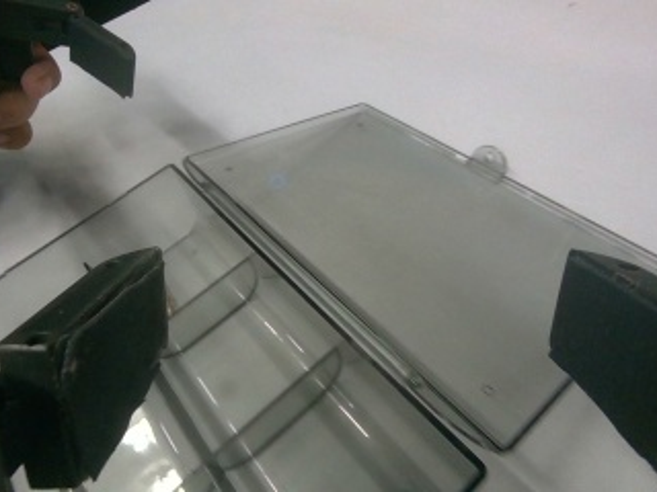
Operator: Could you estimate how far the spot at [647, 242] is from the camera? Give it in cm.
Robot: 19.4cm
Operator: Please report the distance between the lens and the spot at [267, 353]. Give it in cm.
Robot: 19.1cm
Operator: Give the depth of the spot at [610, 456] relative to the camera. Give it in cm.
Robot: 14.9cm
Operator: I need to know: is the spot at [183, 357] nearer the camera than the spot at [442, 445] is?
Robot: no
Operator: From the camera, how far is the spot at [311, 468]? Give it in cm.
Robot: 16.1cm
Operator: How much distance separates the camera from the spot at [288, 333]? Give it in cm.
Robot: 19.6cm
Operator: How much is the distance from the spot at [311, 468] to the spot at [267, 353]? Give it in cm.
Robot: 5.0cm
